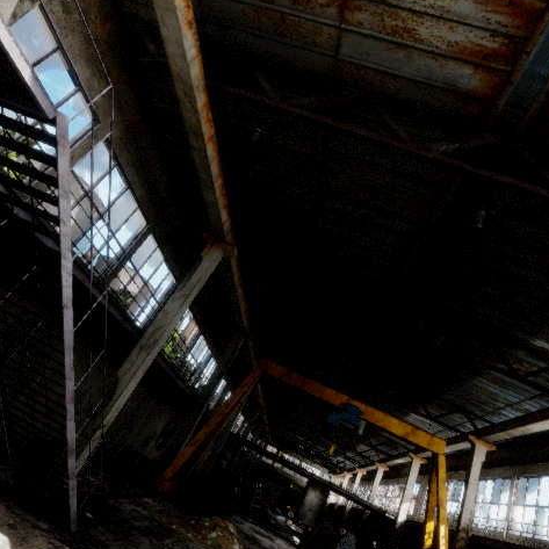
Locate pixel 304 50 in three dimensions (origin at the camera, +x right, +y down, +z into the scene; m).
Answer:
(0.66, -4.66, 7.84)

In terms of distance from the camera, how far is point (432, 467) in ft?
52.2

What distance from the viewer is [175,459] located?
14971 millimetres

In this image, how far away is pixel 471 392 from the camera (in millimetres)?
16922

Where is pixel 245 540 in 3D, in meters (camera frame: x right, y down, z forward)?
(-1.14, 10.84, 14.96)

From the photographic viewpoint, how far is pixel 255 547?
14.6 m

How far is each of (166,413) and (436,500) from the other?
14754 mm

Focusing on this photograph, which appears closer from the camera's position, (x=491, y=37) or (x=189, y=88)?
(x=491, y=37)

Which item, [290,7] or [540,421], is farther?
[540,421]

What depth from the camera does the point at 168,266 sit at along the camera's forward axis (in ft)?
51.6

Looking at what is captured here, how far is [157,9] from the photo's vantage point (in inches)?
261

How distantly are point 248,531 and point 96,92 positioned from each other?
19.2m

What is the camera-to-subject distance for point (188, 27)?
271 inches

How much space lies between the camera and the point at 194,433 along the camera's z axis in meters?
28.8

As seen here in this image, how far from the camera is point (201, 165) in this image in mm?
9557

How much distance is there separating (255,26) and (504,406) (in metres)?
18.0

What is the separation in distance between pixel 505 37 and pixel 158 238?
38.5 feet

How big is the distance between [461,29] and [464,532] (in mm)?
17467

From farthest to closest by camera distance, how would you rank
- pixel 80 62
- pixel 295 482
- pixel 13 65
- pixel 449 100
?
pixel 295 482 > pixel 80 62 > pixel 449 100 > pixel 13 65

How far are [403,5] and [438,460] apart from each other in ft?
53.5

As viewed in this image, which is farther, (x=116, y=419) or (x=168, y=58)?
(x=116, y=419)

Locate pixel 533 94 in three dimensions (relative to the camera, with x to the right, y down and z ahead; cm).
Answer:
(469, -325, 652)

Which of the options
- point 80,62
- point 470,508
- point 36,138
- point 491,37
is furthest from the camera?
point 470,508
